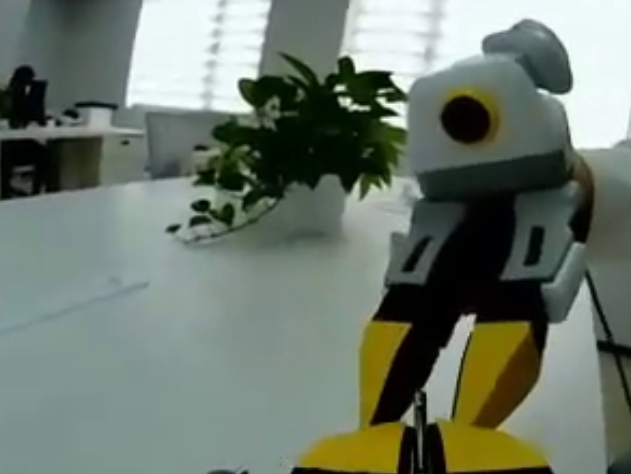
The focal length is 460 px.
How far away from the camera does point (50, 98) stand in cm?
466.7

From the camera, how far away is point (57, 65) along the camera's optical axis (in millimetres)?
4610

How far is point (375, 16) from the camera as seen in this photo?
2.589 m

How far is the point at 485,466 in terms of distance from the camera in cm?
7.8

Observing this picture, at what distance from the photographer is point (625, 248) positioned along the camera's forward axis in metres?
0.247

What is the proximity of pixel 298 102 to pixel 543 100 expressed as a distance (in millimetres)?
757

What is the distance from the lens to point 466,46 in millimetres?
2317

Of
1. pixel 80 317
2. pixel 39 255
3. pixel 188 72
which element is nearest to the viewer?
pixel 80 317

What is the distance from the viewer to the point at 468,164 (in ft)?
0.655

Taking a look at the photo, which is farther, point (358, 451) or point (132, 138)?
point (132, 138)

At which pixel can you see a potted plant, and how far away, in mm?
[309, 141], 845 mm

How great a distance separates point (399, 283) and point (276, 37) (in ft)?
10.168

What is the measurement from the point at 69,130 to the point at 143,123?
3.334 feet

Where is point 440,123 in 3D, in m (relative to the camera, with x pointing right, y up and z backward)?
(0.055, 0.051, -0.194)

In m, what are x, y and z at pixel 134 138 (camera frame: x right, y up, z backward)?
(-1.353, 0.689, -3.108)

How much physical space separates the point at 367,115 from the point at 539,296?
0.744 metres

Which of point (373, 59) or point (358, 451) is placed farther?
point (373, 59)

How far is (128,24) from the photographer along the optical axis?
3978 millimetres
